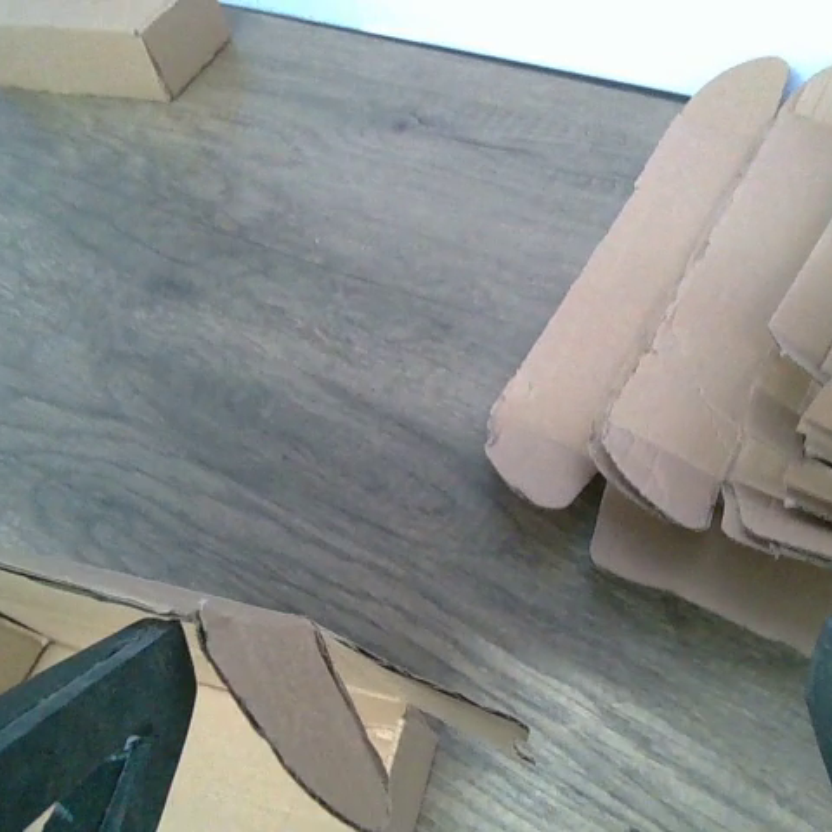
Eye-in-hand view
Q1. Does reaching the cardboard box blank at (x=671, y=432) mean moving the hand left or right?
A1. Right

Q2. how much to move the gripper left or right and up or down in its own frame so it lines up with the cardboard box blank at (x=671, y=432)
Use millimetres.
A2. 76 mm right; 62 mm down

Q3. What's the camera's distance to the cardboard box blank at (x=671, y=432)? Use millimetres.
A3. Approximately 299 mm

